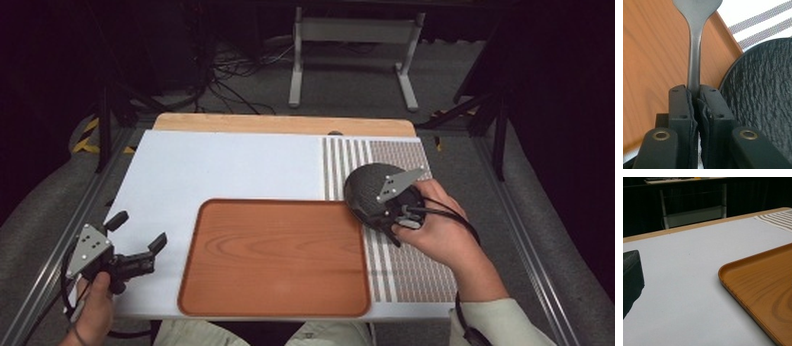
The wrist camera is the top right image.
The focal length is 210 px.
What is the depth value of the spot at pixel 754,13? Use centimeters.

29.2 centimeters

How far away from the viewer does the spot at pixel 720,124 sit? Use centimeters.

7.8 centimeters

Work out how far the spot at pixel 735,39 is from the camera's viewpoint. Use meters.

0.259 meters

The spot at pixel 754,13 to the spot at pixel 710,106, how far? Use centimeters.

23.8 centimeters

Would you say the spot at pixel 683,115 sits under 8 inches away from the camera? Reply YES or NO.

YES

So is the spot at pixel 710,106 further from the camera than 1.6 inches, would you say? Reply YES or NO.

YES

